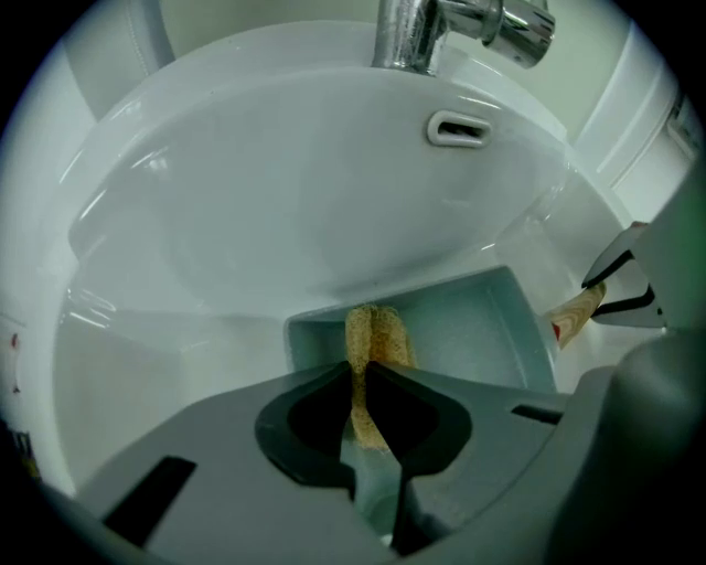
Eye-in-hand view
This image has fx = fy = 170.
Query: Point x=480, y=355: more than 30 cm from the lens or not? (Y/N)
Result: N
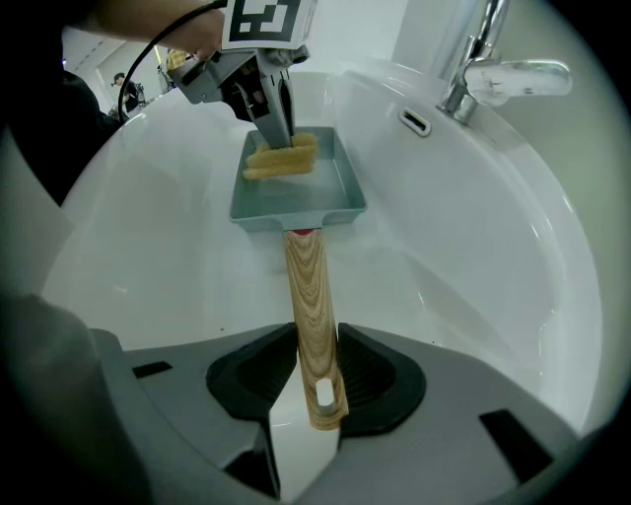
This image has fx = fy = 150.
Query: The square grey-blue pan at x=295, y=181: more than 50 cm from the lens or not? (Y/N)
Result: N
